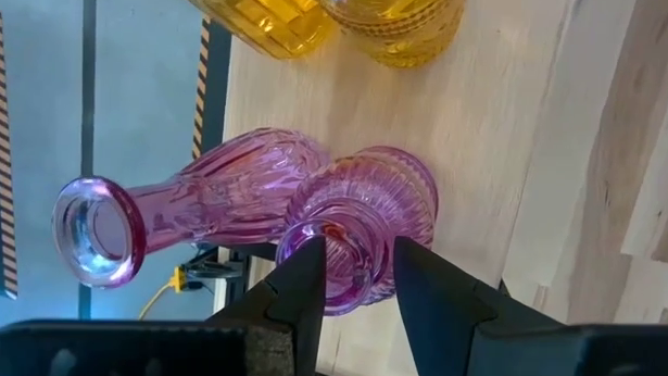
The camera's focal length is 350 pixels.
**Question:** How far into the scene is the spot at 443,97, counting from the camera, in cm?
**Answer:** approximately 20.4 centimeters

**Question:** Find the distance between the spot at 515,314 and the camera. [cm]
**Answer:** approximately 6.1 centimeters

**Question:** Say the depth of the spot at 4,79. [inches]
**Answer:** approximately 67.3 inches

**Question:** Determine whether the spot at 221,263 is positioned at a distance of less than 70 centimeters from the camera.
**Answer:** yes

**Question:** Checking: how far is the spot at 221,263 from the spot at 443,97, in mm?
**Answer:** approximately 323 millimeters

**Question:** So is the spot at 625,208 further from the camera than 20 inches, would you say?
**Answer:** no

